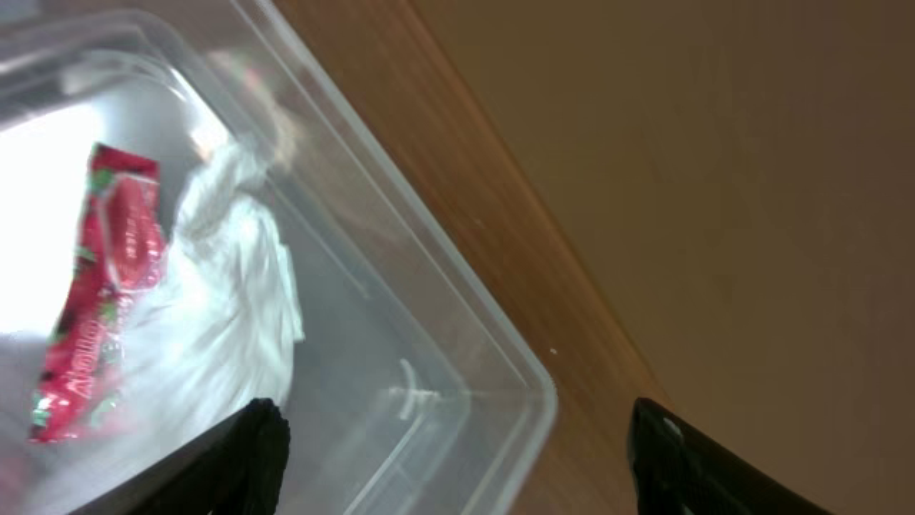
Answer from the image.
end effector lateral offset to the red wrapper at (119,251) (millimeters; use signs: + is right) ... -157
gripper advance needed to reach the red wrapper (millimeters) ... 123
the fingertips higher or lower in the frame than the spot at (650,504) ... higher
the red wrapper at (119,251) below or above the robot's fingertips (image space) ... above
